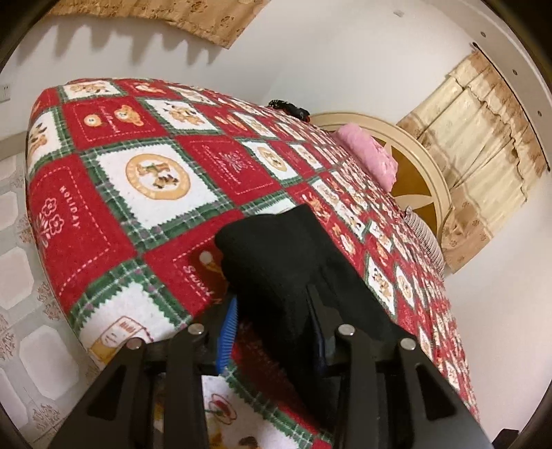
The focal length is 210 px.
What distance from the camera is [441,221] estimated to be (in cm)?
146.0

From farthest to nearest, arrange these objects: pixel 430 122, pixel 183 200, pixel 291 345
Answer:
pixel 430 122 → pixel 183 200 → pixel 291 345

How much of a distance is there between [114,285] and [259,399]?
3.79 inches

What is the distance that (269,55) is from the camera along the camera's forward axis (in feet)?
4.068

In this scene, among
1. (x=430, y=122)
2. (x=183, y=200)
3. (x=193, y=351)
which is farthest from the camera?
(x=430, y=122)

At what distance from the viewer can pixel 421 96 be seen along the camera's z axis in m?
1.201

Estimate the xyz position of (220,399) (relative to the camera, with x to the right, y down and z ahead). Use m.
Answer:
(-0.024, 0.080, 0.079)

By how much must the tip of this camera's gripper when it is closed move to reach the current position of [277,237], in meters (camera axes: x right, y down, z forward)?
(0.006, -0.034, 0.010)

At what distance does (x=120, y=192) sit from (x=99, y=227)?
3.1 cm

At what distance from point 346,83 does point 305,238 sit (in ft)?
6.592

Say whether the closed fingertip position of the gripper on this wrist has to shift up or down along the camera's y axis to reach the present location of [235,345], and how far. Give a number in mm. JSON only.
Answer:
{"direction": "down", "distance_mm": 26}

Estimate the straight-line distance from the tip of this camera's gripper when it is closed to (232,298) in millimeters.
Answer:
37

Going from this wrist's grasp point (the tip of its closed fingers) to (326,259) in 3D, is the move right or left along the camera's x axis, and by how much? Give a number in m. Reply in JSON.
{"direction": "right", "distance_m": 0.047}

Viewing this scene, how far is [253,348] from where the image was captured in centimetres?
11.0

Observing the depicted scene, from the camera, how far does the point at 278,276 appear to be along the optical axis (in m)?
0.110

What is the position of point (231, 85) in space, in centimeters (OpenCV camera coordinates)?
(-29.5, -116.6, 132.3)

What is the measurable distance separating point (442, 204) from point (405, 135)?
2.259 ft

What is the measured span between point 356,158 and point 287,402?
147.0cm

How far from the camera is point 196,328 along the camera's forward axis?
0.074 metres

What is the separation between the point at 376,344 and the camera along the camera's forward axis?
0.069 meters

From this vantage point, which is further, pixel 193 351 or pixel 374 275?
pixel 374 275

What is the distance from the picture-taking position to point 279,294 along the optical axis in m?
0.101

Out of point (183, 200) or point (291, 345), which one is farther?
point (183, 200)

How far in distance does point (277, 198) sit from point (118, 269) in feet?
0.591

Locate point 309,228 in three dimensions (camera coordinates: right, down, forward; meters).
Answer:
(0.033, -0.006, 0.174)

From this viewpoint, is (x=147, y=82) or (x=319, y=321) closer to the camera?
(x=319, y=321)

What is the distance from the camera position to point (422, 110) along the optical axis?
1.229 meters
